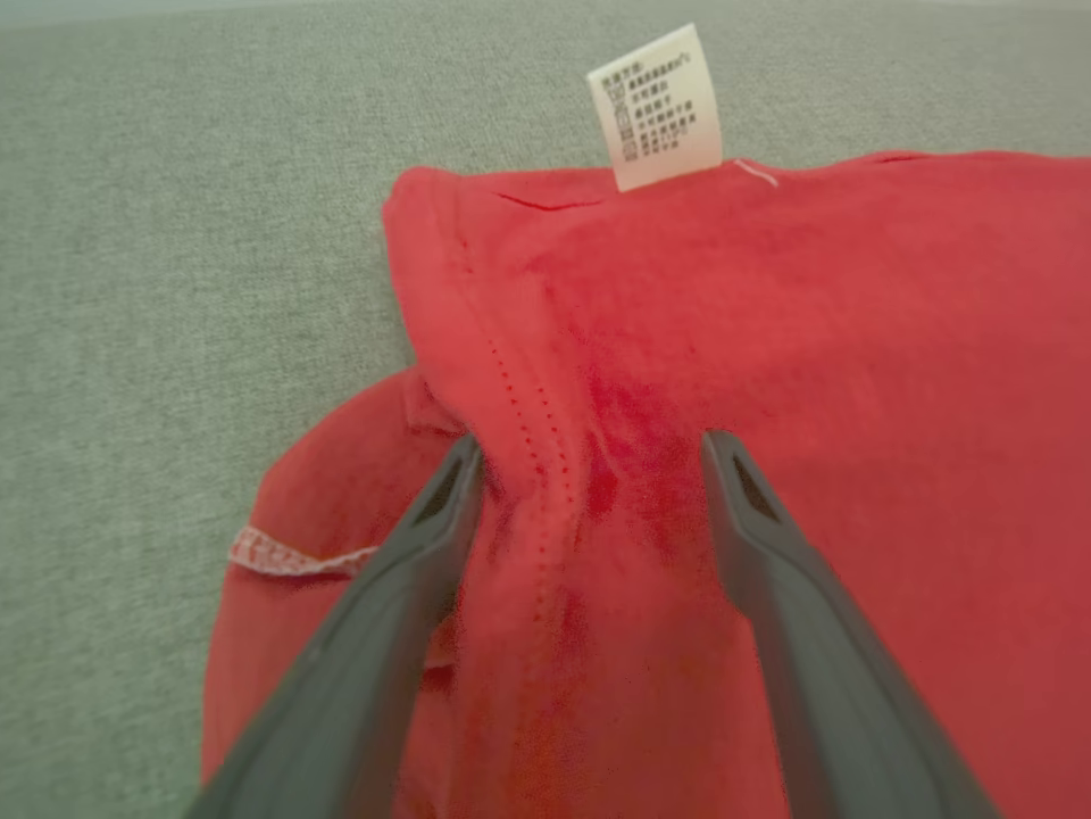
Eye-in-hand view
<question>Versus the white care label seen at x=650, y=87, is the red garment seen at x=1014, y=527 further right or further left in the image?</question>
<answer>right</answer>
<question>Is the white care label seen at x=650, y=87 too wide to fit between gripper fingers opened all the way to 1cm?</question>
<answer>yep</answer>
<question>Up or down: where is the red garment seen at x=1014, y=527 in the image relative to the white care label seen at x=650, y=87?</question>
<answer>down</answer>
